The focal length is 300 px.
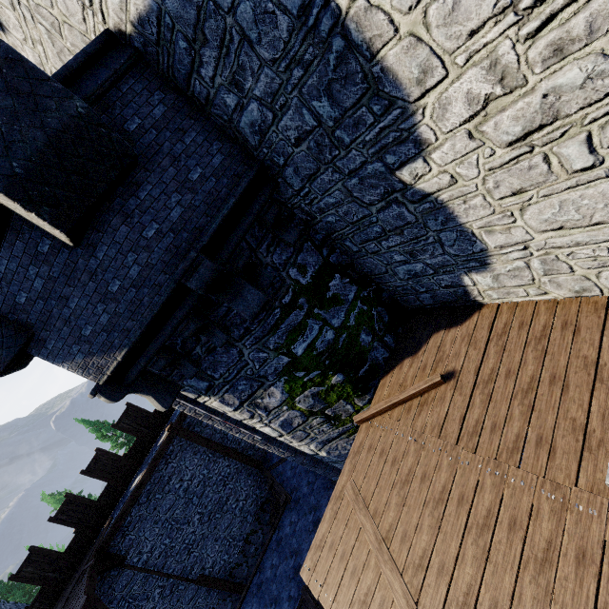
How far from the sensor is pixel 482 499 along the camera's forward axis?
153 inches

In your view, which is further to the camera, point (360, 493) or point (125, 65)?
point (360, 493)

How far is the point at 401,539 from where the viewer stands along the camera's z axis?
4.39 meters

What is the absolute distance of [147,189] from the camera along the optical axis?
420cm

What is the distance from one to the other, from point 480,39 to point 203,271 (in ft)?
12.6

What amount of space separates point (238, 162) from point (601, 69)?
4193mm

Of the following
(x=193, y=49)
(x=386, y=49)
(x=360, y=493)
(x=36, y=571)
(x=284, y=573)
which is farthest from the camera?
(x=36, y=571)

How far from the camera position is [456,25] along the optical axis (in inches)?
96.4

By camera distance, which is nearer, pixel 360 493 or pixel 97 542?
pixel 360 493

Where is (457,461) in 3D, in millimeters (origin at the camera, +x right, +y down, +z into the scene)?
(2202, 2257, 4391)

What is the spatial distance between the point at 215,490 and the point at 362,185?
15.3 metres

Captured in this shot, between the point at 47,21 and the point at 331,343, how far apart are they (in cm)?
682

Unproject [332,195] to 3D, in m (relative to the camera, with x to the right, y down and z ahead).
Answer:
(0.45, -1.76, 4.92)

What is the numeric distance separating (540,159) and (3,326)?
24.5 ft

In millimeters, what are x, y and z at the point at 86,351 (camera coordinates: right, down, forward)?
(-3718, 802, 5184)

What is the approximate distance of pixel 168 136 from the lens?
4.37m

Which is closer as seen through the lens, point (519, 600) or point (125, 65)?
point (519, 600)

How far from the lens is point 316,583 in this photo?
5.02m

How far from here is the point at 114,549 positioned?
1234cm

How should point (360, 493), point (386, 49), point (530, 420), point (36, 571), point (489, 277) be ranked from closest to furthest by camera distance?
point (386, 49) < point (530, 420) < point (489, 277) < point (360, 493) < point (36, 571)

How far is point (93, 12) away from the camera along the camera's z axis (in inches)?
157

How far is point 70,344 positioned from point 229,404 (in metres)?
3.20

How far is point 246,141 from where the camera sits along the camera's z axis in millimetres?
4758
